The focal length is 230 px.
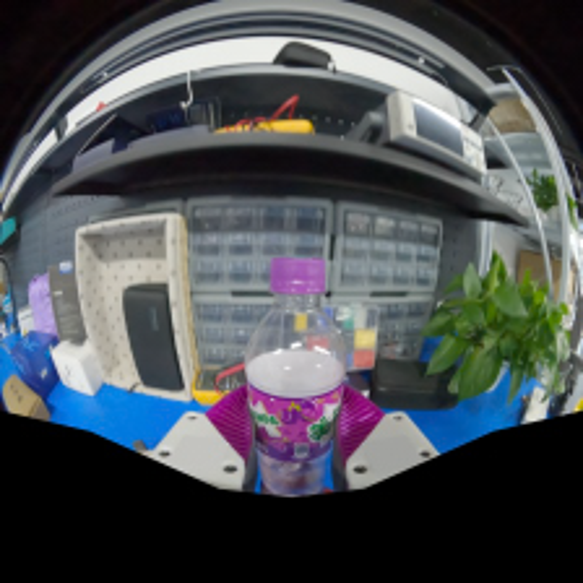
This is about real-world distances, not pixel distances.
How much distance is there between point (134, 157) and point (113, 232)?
0.633 ft

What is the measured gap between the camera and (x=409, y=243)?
44.6 cm

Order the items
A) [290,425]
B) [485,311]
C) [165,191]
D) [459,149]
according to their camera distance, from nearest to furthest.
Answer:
[290,425] → [459,149] → [485,311] → [165,191]

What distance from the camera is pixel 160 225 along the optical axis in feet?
1.084

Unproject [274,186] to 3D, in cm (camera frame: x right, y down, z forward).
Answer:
(-4.6, -26.9, 54.3)

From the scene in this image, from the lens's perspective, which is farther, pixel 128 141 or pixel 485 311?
pixel 128 141

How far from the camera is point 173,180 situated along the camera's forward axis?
46.5cm

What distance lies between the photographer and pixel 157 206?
1.202 ft

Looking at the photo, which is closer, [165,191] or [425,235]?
[425,235]

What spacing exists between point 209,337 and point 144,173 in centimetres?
36.3

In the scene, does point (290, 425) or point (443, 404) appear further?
point (443, 404)

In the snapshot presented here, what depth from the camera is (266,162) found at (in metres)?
0.347

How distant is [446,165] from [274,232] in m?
0.342

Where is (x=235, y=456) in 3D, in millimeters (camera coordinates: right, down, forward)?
(-21, 62, 66)

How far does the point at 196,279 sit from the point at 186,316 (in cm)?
7.7

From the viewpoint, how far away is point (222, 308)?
0.436m

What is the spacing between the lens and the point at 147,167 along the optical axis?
286 millimetres

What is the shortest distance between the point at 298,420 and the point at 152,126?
1.989ft

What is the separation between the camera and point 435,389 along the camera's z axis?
334 millimetres

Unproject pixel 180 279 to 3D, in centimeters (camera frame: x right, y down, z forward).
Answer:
(-18.4, -1.8, 34.5)

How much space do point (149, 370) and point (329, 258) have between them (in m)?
0.422

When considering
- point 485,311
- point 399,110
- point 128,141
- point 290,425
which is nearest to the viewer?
point 290,425

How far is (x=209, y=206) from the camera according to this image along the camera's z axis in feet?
1.252
